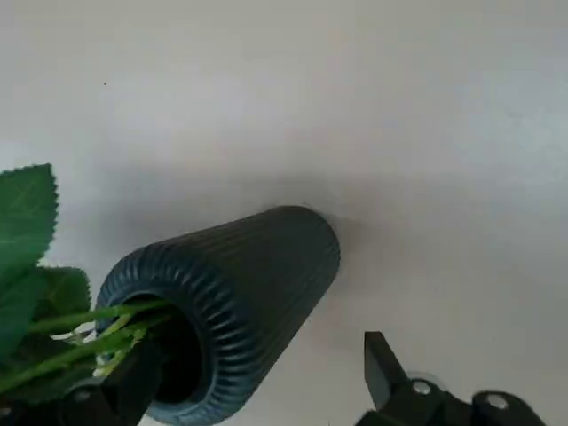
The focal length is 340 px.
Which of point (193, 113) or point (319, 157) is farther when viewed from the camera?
point (193, 113)

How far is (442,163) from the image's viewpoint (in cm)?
28.0

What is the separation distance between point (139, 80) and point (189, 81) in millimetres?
65

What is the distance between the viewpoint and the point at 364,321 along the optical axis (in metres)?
0.321

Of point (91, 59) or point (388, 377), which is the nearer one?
point (388, 377)

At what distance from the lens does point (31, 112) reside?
0.441 metres

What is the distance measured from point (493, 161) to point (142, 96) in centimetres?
35.0

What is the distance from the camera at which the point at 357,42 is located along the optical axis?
0.952ft

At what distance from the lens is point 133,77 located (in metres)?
0.377

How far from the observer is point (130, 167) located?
39.6cm

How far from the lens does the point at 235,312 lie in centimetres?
15.9

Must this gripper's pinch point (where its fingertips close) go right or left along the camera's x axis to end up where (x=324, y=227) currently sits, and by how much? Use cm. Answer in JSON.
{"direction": "right", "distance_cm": 4.3}

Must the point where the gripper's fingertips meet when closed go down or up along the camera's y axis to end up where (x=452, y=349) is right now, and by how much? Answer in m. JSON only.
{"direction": "down", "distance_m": 0.063}

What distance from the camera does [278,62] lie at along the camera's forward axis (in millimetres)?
317

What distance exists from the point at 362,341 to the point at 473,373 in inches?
3.76

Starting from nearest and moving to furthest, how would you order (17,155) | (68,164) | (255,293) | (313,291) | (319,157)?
(255,293), (313,291), (319,157), (68,164), (17,155)

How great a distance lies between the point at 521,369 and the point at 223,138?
13.18 inches

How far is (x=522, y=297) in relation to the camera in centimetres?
27.2

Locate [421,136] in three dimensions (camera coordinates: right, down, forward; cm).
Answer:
(11.2, -6.5, 28.3)

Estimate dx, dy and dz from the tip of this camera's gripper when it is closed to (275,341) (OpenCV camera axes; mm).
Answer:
(4, 11, 21)

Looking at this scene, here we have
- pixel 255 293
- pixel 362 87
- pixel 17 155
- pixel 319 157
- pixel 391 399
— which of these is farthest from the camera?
pixel 17 155

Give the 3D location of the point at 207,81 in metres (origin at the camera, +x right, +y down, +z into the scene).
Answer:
(-0.079, -0.135, 0.346)

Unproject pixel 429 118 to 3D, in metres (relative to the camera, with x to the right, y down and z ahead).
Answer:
(0.118, -0.078, 0.279)

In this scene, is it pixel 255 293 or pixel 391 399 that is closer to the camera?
pixel 391 399

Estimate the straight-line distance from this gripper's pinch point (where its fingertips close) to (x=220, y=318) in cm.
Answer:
2.2

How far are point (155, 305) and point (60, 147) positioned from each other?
1.180 ft

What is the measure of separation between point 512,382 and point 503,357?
2.2cm
